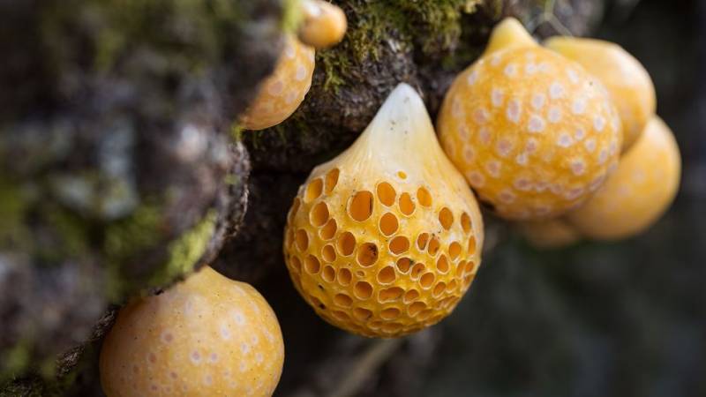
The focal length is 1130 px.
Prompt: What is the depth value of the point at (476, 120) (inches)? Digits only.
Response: 5.7

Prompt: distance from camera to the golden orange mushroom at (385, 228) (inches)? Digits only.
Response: 5.4

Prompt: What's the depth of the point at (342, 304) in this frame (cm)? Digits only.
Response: 14.1

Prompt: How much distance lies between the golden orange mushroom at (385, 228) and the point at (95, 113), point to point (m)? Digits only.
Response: 0.044

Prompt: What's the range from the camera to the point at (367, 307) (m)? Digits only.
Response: 0.140

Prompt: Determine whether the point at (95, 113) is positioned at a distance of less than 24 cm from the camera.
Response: yes

